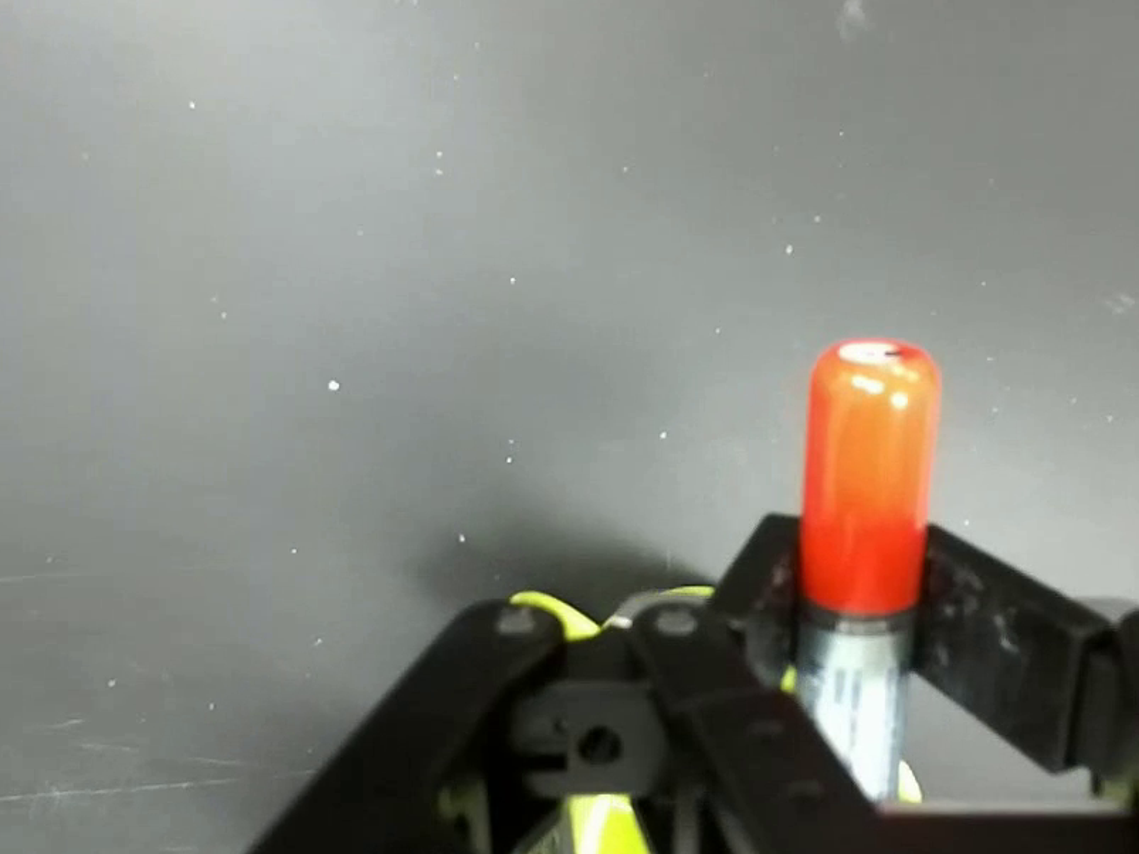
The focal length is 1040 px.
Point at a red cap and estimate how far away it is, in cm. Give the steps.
Position in the image: (875, 382)
Edges: (860, 613), (878, 341)
Span in the image = √((878 − 860)² + (613 − 341)²) = 273 px
Actual span ≈ 3.8 cm
Distance from the camera = focal length × actual span ÷ span in the image = 1040 × 3.8 ÷ 273 = 14.5 cm
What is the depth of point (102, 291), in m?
0.298
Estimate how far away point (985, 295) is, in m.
0.337
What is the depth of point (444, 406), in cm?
31.7
